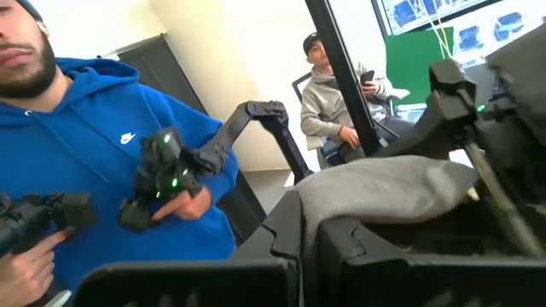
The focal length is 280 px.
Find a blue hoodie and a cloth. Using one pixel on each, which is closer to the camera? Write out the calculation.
Blue hoodie: pixel (66, 153), depth: about 58.5 cm
Cloth: pixel (395, 200), depth: about 10.7 cm
Depths: 10.7 < 58.5
Closer: cloth
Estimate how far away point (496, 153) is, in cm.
16.5
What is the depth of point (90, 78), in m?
0.640
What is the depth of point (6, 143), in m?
0.551
